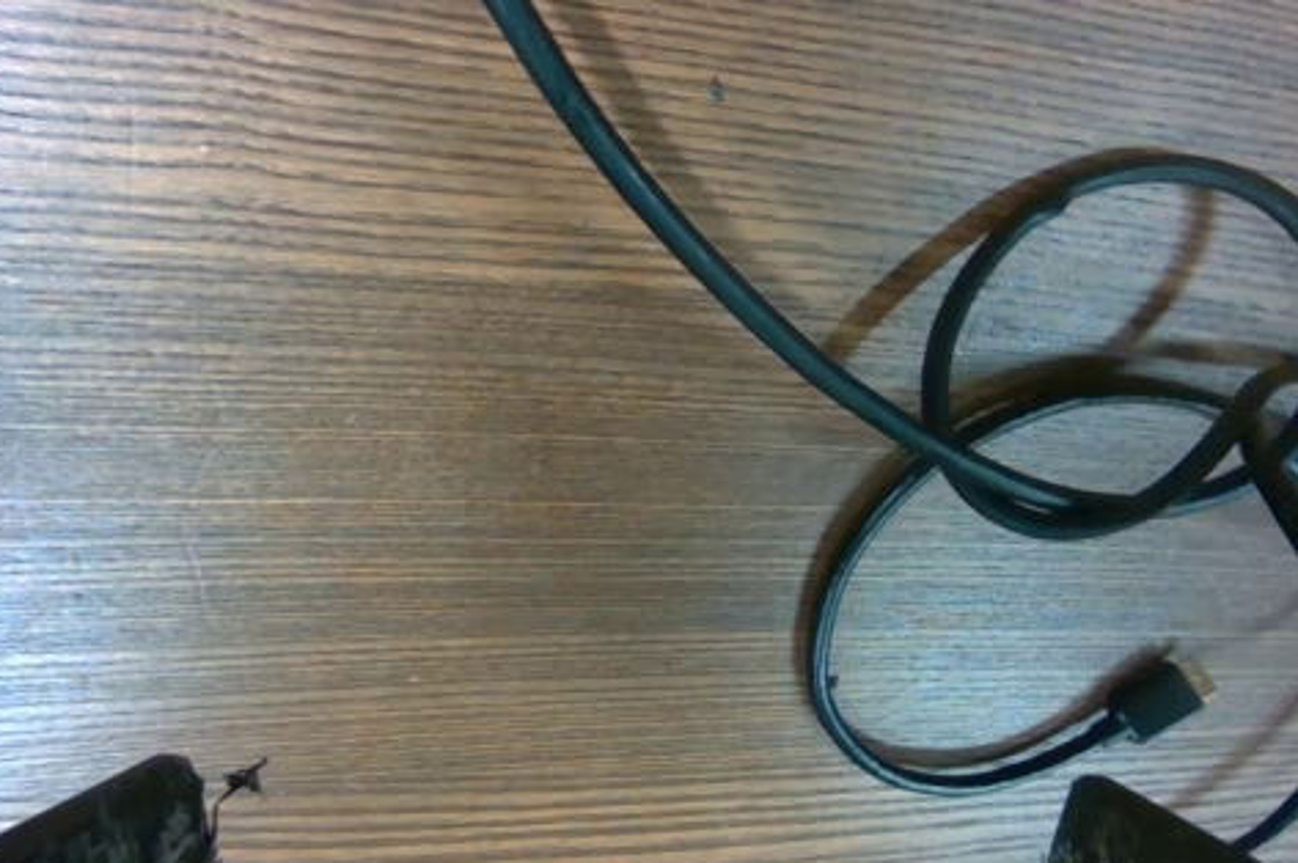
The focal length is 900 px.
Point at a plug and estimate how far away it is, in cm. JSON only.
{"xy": [1164, 691], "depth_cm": 24.4}
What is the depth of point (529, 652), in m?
0.20
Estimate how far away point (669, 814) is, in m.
0.23
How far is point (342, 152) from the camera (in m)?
0.15
